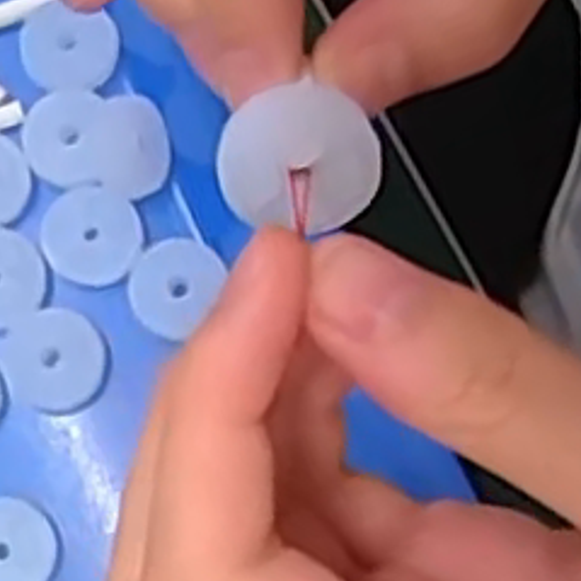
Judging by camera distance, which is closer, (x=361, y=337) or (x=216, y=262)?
(x=361, y=337)

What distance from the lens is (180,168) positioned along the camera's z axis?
0.294 metres

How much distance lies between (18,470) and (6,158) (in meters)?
0.066

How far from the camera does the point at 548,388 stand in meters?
0.164

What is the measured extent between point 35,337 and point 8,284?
1.2cm

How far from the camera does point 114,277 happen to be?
0.945ft

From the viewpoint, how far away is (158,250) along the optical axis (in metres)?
0.287

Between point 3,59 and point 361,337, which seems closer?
point 361,337

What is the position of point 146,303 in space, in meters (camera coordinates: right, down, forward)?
(-0.030, 0.003, 0.287)

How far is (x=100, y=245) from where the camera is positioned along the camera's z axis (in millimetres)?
289

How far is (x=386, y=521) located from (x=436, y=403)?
4.5cm

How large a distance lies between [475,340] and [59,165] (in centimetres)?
14.9

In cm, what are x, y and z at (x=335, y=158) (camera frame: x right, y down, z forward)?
(0.6, -1.7, 17.9)

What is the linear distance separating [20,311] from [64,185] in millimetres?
28

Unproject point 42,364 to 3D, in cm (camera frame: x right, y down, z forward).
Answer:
(-5.1, 1.5, 28.6)

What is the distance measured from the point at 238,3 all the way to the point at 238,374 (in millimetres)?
49

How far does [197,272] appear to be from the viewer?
0.943 ft

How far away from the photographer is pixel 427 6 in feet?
0.605

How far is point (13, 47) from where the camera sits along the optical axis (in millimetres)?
300

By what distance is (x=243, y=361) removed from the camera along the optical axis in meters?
0.156
